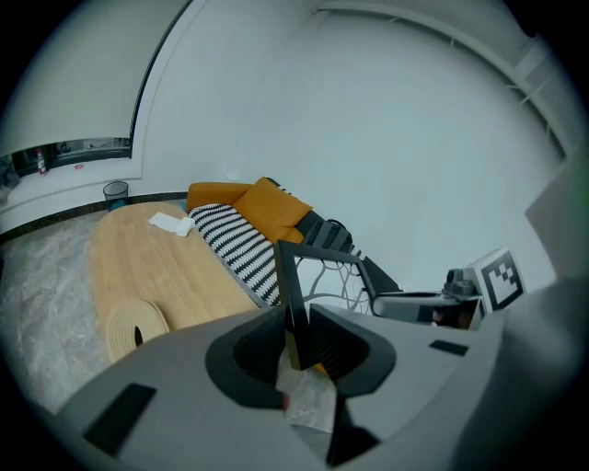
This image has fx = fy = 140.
For this image, determine the depth of the spot at pixel [416, 204]. Roughly is fine. ~74cm
What's the depth to the spot at pixel [239, 161]? Roughly is fine. ~137cm
What's the range from the camera to the spot at pixel [214, 160]? Roughly is fine. ~133cm
Which one's further back, the spot at pixel [422, 233] or the spot at pixel [326, 323]? the spot at pixel [422, 233]
What's the z-distance of the spot at pixel [404, 224] from the camera? Roughly is fine. ~80cm
Quick one: depth of the spot at pixel [194, 217]? Roughly is fine. ~80cm
The spot at pixel [239, 161] from the spot at pixel [422, 233], distance? Roughly is fine. ~180cm
In the actual world, the spot at pixel [214, 160] is how far from the spot at pixel [326, 323]? Roughly is fine. ~180cm
